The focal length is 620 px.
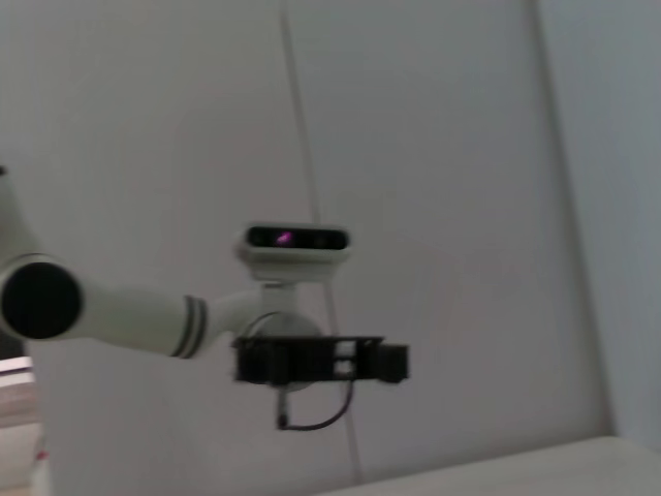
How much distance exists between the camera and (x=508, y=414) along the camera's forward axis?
921 millimetres

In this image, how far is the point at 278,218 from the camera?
34.22 inches

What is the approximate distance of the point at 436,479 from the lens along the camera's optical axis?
0.834 m

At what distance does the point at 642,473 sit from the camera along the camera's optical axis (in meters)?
0.777

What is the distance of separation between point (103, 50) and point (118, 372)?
428 mm

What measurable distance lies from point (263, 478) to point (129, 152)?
483 millimetres

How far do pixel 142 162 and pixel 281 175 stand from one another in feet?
0.612

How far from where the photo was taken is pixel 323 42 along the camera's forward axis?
2.865ft

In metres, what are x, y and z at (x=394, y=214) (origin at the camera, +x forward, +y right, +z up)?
(0.896, 0.081, 0.051)

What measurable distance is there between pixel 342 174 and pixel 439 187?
0.469 feet

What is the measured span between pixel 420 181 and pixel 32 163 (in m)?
0.523

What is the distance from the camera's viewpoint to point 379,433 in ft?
2.928

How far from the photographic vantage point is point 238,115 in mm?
860

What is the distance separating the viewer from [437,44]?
0.892 metres

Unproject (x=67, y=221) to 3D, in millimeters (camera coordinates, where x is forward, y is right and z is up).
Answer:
(830, -355, 37)

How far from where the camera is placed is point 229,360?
87.0cm

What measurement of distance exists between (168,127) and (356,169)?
0.263 metres

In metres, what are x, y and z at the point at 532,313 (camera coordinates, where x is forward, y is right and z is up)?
(0.927, 0.288, -0.094)
